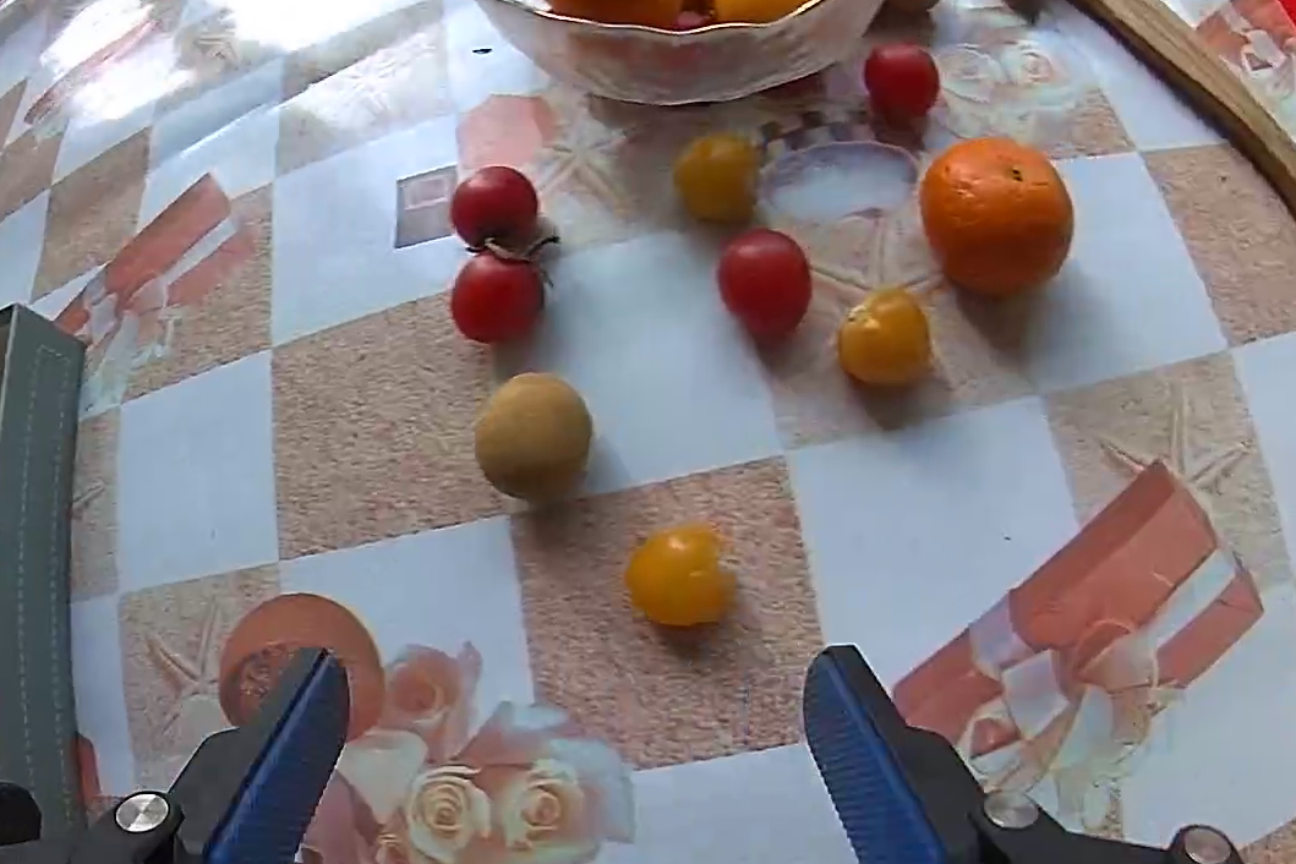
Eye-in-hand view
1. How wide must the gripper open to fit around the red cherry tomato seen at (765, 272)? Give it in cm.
2.4 centimeters
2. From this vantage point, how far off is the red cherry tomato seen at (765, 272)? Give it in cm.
16.0 centimeters
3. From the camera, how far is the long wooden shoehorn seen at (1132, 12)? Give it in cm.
15.7 centimeters
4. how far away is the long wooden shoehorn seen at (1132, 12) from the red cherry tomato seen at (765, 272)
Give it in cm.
17.0 centimeters
